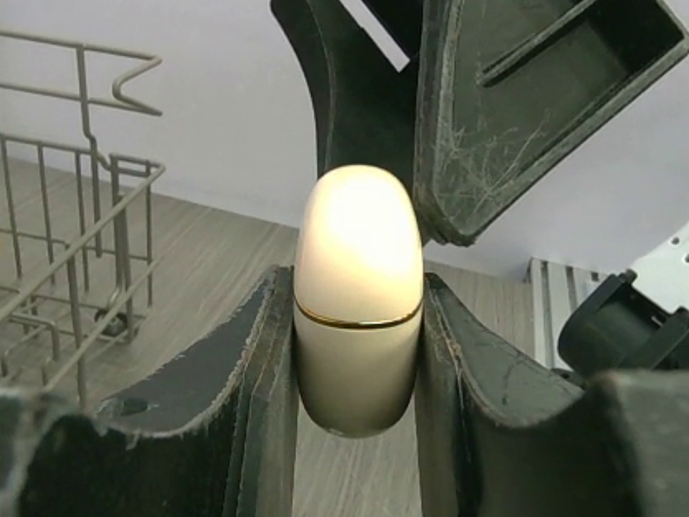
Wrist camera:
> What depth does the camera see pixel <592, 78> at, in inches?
Close to 5.9 inches.
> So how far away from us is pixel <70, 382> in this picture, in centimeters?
Somewhere near 50.0 centimeters.
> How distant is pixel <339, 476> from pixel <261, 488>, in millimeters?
Roughly 395 millimeters in a straight line.
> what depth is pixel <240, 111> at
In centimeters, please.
Pixel <240, 111> sits about 75.8 centimeters away.
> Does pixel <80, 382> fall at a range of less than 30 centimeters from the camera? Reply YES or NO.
NO.
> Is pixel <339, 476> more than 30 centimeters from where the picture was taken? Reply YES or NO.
YES.
